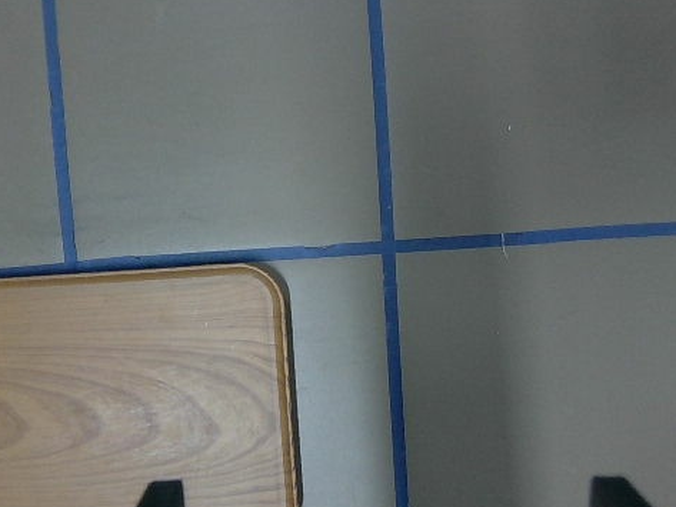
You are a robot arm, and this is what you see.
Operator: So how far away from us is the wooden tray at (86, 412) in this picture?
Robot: About 51.1cm
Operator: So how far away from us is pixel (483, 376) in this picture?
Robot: About 51.1cm
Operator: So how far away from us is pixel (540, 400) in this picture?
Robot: About 51.2cm
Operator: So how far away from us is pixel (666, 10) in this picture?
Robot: About 49.4cm
